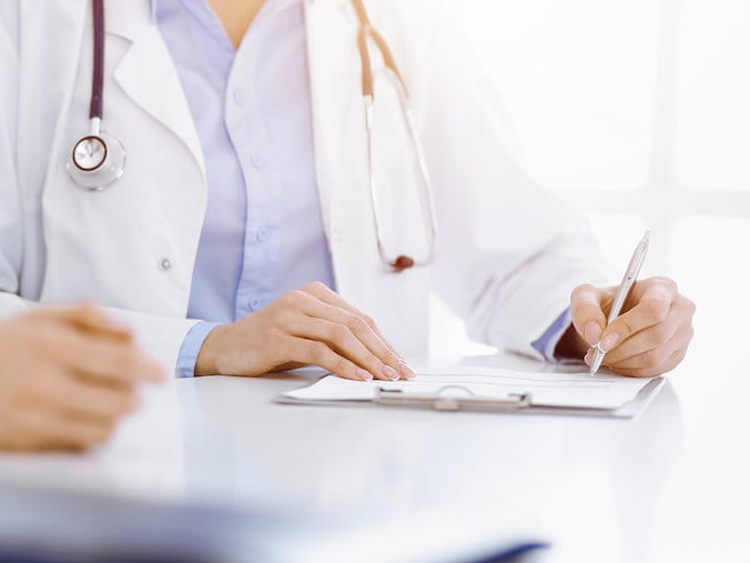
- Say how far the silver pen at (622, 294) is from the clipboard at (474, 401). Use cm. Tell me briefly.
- Best guess: 29 cm.
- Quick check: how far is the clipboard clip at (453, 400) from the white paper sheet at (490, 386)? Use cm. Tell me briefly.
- My estimate is 10 cm.
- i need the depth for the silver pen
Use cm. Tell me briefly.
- About 143 cm.
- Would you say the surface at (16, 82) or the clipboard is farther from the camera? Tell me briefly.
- The surface at (16, 82) lies farther out.
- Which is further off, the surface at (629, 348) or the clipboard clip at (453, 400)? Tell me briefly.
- The surface at (629, 348) is more distant.
